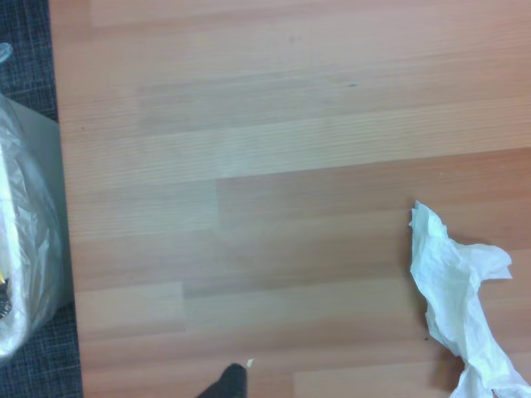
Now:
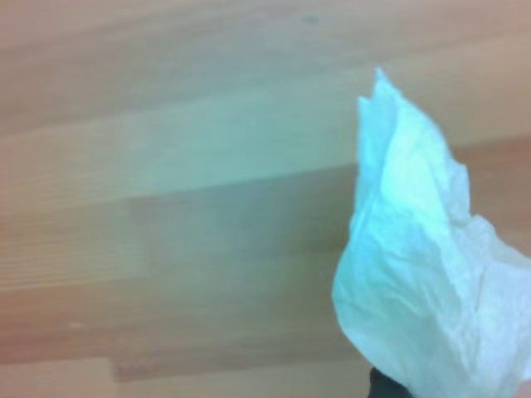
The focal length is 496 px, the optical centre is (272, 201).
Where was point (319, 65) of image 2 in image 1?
[343, 110]
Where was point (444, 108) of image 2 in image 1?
[409, 137]
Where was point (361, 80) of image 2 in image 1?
[365, 119]
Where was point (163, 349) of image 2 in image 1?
[239, 272]
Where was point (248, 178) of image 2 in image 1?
[299, 170]
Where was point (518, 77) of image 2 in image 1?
[447, 123]
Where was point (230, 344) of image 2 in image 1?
[281, 269]
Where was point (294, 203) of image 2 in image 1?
[325, 185]
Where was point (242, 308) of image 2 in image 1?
[290, 247]
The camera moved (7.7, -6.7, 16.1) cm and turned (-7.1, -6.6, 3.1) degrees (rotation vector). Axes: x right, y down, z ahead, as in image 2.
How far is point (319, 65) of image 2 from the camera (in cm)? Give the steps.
Match in image 1: (343, 110)
Lens distortion: small
With the camera's turn undone = (343, 110) rotated by (7.1, 6.6, -3.1) degrees = (399, 36)
Parallax in x = 399 − 319 = 80 px
Pixels from centre = 399 − 272 = 127 px
Depth = (focal length × move right − pixels from centre × move ahead) ÷ parallax = (496 × 7.7 − 127 × 16.1) ÷ 80 = (3819.2 − 2044.7) ÷ 80 = 1774.5 ÷ 80 = 22.2 cm
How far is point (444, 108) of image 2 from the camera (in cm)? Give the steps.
Match in image 1: (409, 137)
Lens distortion: small
With the camera's turn undone = (409, 137) rotated by (7.1, 6.6, -3.1) degrees = (472, 60)
Parallax in y = 60 − 108 = -48 px
Pixels from centre = 60 − 201 = -141 px
Depth = (focal length × move down − pixels from centre × move ahead) ÷ parallax = (496 × (-6.7) − (-141) × 16.1) ÷ (-48) = (-3323.2 − (-2270.1)) ÷ (-48) = -1053.1 ÷ (-48) = 21.9 cm
